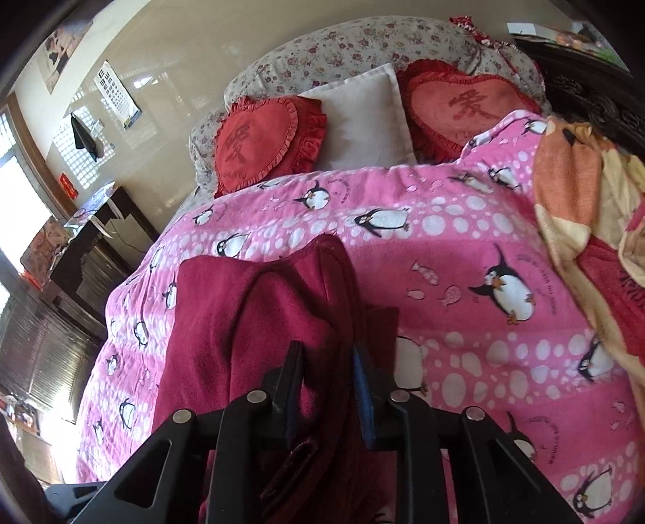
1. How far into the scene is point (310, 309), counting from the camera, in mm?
140
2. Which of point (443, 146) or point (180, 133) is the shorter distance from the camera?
point (443, 146)
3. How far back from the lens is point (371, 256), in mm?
200
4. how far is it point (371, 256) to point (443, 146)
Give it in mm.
542
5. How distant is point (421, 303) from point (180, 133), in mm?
1429
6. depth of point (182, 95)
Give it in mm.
801
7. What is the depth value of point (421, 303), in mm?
173
